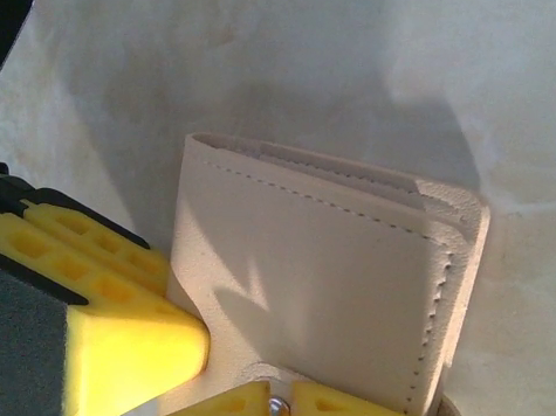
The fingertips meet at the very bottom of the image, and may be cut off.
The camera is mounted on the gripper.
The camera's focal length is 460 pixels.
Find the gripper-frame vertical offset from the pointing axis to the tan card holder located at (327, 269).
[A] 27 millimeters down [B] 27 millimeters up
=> [B]
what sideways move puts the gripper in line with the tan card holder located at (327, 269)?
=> 9 millimeters right
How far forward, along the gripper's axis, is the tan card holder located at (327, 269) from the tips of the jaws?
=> 7 millimeters
